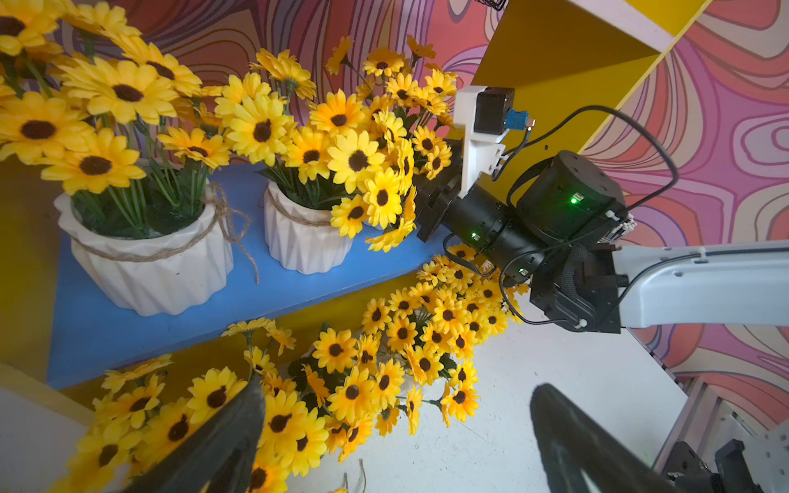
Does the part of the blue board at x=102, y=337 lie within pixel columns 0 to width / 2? yes
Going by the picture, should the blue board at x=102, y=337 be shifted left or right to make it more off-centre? left
